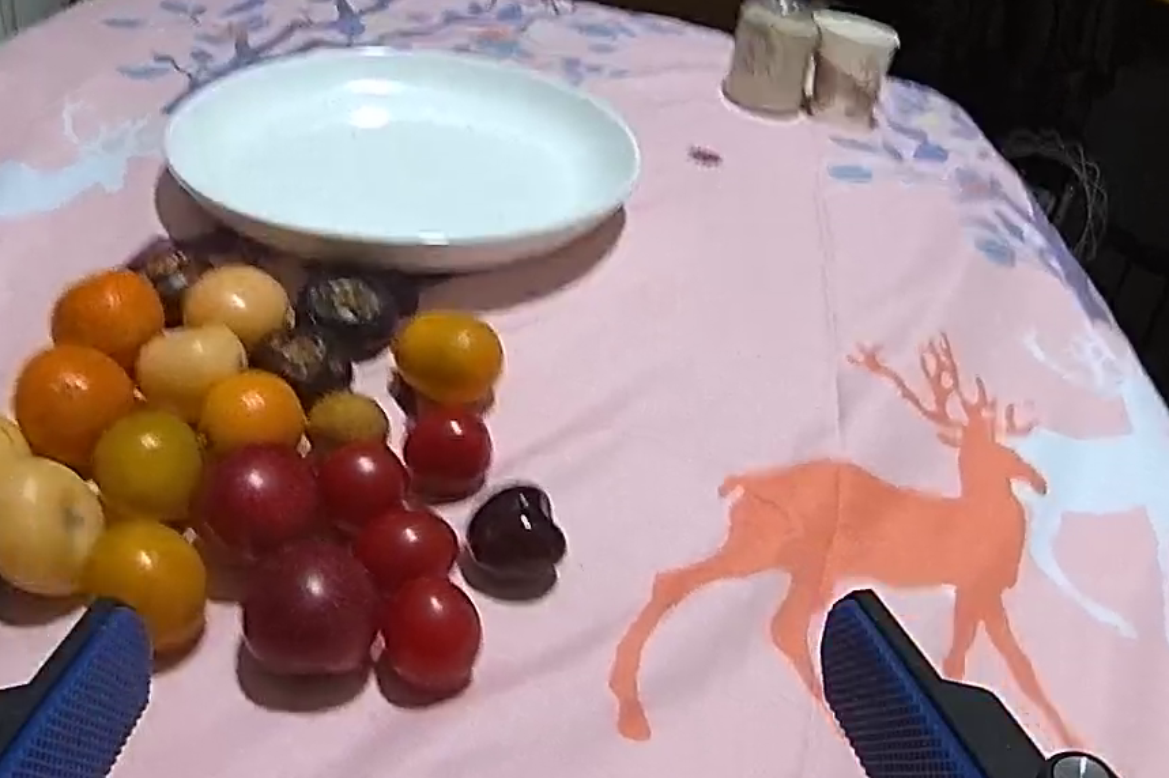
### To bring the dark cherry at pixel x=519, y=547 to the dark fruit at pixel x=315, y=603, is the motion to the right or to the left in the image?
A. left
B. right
A

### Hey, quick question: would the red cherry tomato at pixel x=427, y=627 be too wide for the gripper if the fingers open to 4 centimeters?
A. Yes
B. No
B

